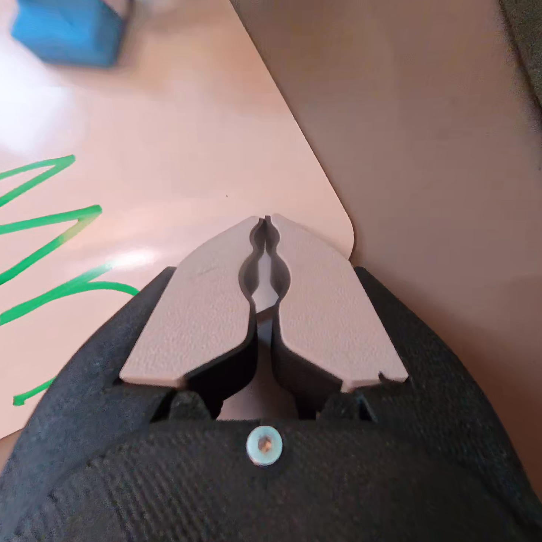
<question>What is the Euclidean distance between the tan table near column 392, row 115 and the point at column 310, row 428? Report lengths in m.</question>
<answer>0.147 meters</answer>
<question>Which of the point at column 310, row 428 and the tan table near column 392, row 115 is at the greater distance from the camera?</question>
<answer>the tan table near column 392, row 115</answer>
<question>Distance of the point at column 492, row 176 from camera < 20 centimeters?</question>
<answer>yes</answer>
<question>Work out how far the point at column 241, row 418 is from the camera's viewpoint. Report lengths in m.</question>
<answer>0.148 meters</answer>
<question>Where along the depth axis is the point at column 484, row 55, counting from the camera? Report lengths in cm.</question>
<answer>13.9 centimeters</answer>
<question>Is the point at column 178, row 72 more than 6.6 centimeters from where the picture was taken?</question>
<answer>yes</answer>
